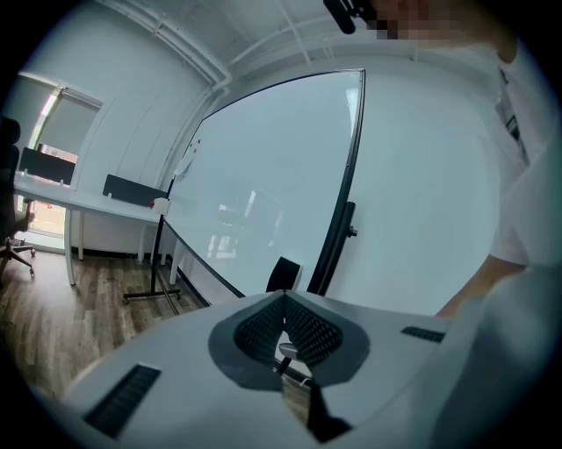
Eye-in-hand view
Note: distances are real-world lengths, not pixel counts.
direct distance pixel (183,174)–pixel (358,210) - 108.4 cm.
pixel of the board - (262,184)
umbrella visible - N.
